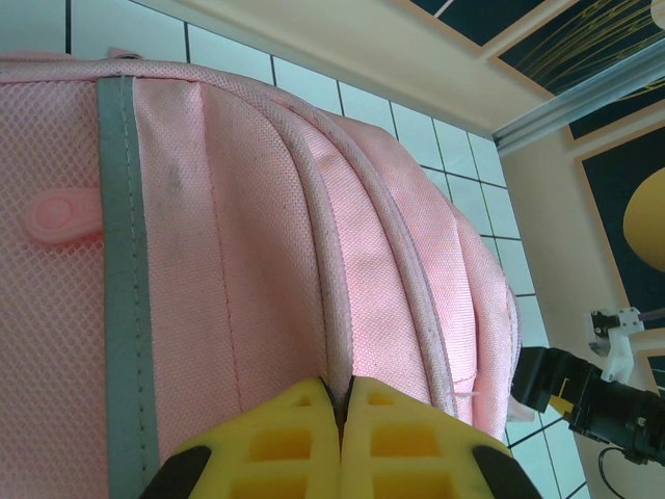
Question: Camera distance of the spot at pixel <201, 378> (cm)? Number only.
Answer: 11.9

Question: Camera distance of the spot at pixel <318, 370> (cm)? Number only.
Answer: 10.4

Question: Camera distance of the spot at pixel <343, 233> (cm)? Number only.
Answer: 11.6

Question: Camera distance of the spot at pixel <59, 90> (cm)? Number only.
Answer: 12.7

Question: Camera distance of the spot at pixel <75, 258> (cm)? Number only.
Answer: 12.2

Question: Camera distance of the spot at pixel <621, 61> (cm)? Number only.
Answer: 66.7

